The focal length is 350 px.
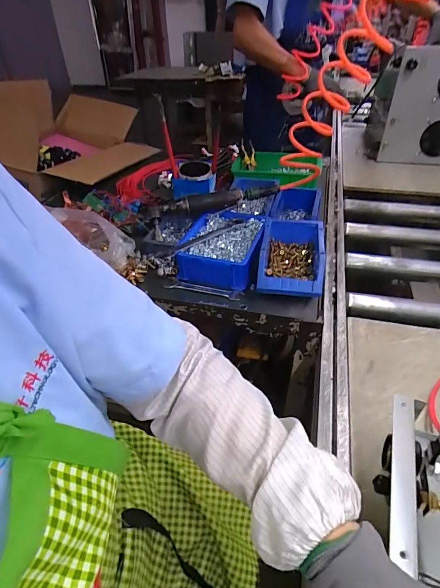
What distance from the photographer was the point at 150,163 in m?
1.068

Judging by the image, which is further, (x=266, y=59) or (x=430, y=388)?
(x=266, y=59)

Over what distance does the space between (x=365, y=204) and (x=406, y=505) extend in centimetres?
80.9

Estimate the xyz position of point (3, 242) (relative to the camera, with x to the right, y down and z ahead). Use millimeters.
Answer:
(-122, -29, 201)

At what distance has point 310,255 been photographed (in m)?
0.694

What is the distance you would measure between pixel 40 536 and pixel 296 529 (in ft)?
0.523

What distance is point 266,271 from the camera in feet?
2.190

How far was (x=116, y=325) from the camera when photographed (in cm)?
26.9

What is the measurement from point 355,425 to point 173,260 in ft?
1.435

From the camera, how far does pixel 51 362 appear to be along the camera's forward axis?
0.761ft

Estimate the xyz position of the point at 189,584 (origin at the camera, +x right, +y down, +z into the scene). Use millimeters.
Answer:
(-39, 374, 449)

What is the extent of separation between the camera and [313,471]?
260 mm

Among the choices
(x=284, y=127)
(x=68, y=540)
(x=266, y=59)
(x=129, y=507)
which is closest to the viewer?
(x=68, y=540)

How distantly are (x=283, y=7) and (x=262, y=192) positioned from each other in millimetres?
683

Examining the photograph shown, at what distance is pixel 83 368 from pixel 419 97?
119.2 centimetres

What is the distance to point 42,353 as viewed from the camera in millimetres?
225

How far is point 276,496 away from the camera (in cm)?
24.9

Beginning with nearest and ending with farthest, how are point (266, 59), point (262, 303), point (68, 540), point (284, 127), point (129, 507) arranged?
point (68, 540), point (129, 507), point (262, 303), point (266, 59), point (284, 127)

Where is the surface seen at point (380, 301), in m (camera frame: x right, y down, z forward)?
(0.304, 0.014, 0.664)

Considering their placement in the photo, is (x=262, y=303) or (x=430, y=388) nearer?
(x=430, y=388)

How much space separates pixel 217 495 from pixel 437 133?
1168 mm

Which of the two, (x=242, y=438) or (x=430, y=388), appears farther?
(x=430, y=388)

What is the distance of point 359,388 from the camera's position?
501mm
